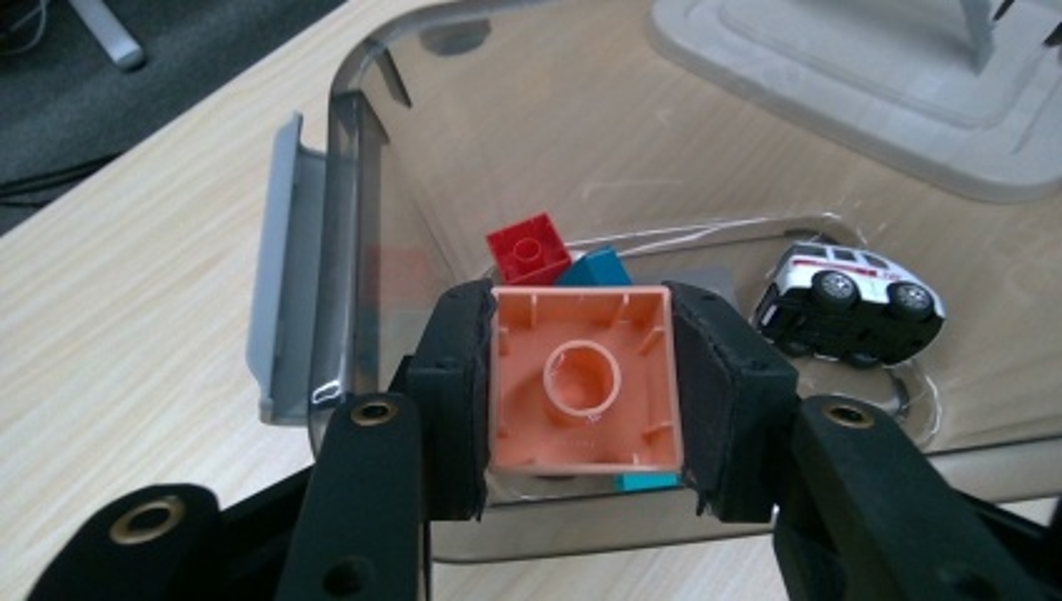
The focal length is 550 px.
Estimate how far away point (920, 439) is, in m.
0.23
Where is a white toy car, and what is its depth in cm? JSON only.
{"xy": [850, 309], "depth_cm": 21.1}
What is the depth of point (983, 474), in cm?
10.2
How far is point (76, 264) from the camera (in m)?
0.30
